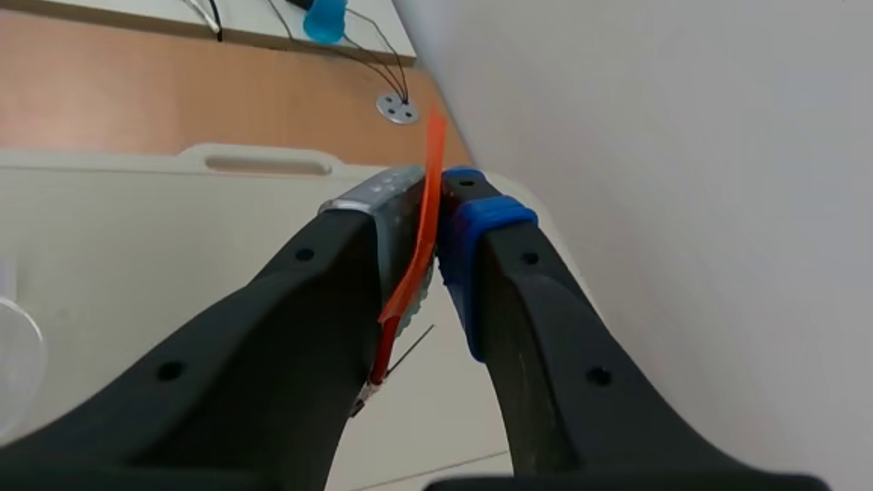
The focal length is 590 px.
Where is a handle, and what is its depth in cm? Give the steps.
Pixel: (219, 157)
Edge pixels: (180, 155), (343, 165)
Size in pixels = sqrt((343 - 180)^2 + (165 - 155)^2) = 163 px
Actual size: about 13.2 cm
Depth = focal length * actual size / size in pixels = 590 * 13.2 / 163 = 47.8 cm
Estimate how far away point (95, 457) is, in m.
0.052
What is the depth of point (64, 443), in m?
0.054
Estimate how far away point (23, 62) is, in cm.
71.6
